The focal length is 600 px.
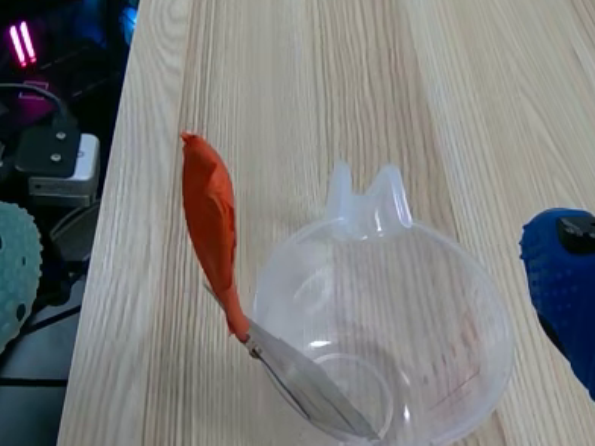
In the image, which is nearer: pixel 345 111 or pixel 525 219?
pixel 525 219

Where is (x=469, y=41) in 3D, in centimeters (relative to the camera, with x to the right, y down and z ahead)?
(13.3, -14.0, 44.9)

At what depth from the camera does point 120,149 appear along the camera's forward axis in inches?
13.76

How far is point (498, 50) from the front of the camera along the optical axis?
0.45 metres

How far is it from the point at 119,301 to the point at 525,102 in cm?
30.6

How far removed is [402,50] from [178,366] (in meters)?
0.28

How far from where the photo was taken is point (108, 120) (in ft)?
3.50

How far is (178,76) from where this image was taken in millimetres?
390

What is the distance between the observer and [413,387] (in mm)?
280

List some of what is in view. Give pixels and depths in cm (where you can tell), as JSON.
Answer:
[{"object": "spoon", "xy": [210, 222]}, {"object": "cup", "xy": [381, 358], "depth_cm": 28.8}]

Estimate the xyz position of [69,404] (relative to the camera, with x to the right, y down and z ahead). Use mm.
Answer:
(-99, 79, 265)

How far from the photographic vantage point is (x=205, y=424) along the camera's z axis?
0.874 ft

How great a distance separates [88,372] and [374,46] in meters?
0.29

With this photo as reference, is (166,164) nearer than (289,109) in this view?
Yes

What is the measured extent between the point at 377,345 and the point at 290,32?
0.803ft

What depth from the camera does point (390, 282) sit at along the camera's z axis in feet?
0.92

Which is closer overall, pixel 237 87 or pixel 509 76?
pixel 237 87

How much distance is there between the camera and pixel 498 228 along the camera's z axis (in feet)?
1.14
